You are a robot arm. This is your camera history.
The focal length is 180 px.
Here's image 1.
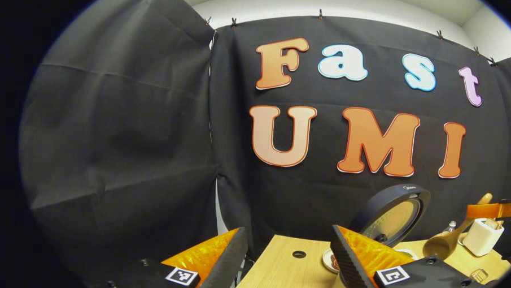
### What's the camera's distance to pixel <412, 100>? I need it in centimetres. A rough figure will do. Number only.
57

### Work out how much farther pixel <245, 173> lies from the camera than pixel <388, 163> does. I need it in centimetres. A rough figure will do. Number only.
39

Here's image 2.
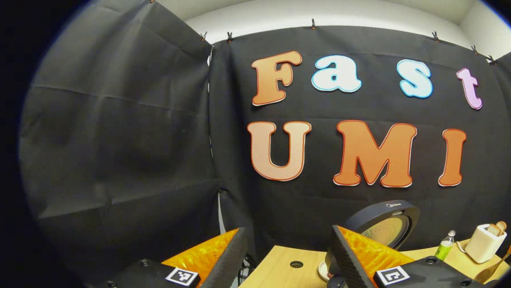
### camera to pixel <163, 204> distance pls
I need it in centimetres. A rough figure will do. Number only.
64

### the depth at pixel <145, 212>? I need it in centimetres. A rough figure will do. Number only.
55

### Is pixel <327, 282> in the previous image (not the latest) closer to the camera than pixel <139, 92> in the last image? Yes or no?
yes

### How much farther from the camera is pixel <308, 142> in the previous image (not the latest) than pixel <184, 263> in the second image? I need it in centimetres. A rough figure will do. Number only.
69

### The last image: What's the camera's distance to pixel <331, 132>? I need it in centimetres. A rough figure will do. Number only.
73

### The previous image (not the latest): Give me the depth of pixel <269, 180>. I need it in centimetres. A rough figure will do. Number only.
90

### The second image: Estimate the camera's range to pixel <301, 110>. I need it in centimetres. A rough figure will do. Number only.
81

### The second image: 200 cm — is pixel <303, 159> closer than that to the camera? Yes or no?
yes

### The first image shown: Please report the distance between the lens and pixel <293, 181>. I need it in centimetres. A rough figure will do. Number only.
83

